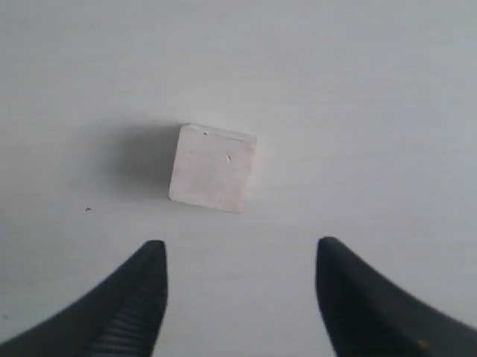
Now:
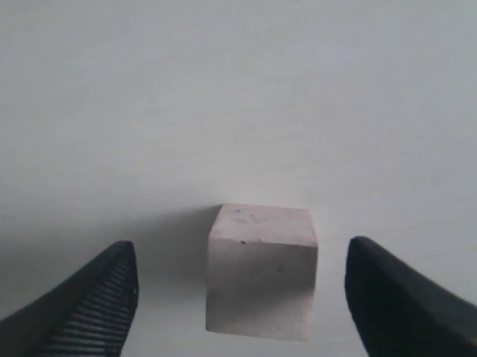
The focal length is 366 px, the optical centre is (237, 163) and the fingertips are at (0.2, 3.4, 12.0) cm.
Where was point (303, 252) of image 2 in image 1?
[246, 145]
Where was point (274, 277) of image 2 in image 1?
[223, 163]
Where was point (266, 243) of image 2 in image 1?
[221, 136]
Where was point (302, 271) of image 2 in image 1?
[244, 159]
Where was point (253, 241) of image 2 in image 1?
[212, 134]
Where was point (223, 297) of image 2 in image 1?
[185, 174]
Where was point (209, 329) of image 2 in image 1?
[170, 197]
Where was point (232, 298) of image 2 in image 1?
[191, 175]
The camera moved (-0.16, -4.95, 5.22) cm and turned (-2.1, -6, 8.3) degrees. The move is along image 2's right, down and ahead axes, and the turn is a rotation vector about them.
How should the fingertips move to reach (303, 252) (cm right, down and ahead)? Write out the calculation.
Match in image 1: (246, 145)
Lens distortion: small
Corrected for the turn = (246, 145) rotated by (2.1, 6, -8.3) degrees = (281, 127)
Disparity in y = 127 - 252 = -125 px
Pixels from centre = 127 - 163 = -36 px
Depth = (focal length · move down - pixels from centre · move ahead) / disparity = (366 · (-4.95) - (-36) · 5.22) / (-125) = (-1811.7 - (-187.92)) / (-125) = -1623.78 / (-125) = 13.0 cm
Right of the camera = (x - centre x) · depth / focal length = (303 - 237) · 13.0 / 366 = 2.3 cm
Down from the camera = (y - centre y) · depth / focal length = (252 - 163) · 13.0 / 366 = 3.2 cm
Offset = (right, down, depth) - fingertips = (2.3, 3.2, 13.0) - (0.2, 3.4, 12.0) = (2.1, -0.2, 1.0) cm
Between the fingers? maybe
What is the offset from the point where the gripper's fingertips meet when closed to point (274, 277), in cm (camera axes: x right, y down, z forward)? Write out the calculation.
Match in image 1: (223, 163)
Lens distortion: small
Corrected for the turn = (223, 163) rotated by (2.1, 6, -8.3) degrees = (260, 149)
Disparity in y = 149 - 277 = -128 px
Pixels from centre = 149 - 163 = -14 px
Depth = (focal length · move down - pixels from centre · move ahead) / disparity = (366 · (-4.95) - (-14) · 5.22) / (-128) = (-1811.7 - (-73.08)) / (-128) = -1738.62 / (-128) = 13.6 cm
Right of the camera = (x - centre x) · depth / focal length = (274 - 237) · 13.6 / 366 = 1.4 cm
Down from the camera = (y - centre y) · depth / focal length = (277 - 163) · 13.6 / 366 = 4.2 cm
Offset = (right, down, depth) - fingertips = (1.4, 4.2, 13.6) - (0.2, 3.4, 12.0) = (1.2, 0.8, 1.6) cm
Between the fingers? maybe
